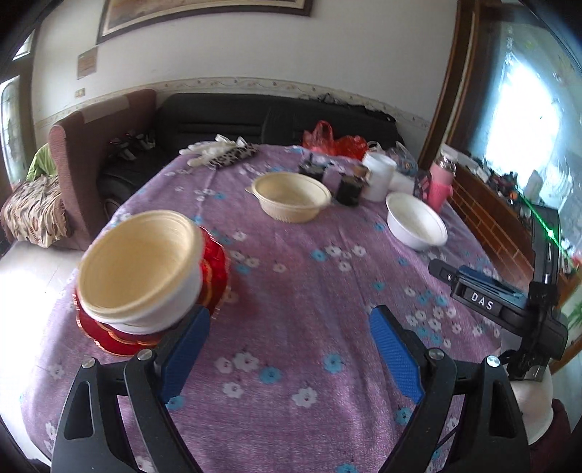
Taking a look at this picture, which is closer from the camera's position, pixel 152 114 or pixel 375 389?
pixel 375 389

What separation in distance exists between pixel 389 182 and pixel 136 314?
55.2cm

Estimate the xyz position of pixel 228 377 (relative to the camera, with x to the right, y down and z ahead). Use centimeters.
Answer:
(-6.4, 13.6, 19.5)

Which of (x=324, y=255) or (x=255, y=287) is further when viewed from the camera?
(x=324, y=255)

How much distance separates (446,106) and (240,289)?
1.89 metres

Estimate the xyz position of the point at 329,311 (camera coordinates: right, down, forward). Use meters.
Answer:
(0.050, 0.086, 0.277)

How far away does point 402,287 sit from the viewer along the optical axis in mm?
331

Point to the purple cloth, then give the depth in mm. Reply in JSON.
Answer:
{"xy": [309, 291], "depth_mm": 297}

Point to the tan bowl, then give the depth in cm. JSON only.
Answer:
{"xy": [291, 197], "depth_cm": 46.0}

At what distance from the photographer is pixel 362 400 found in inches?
7.50

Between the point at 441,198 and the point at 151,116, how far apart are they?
187.8 cm

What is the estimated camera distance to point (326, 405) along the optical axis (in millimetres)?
186

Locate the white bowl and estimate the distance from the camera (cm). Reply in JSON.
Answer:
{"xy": [416, 223], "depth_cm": 45.1}

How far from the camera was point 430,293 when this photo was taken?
1.079 ft

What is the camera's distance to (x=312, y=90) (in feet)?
4.58

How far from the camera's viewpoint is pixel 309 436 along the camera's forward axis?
0.517 ft

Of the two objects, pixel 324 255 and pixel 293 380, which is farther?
pixel 324 255

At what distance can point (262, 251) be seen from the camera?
33.9 cm

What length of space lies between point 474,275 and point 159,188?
541 millimetres

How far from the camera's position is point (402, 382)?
7.0cm
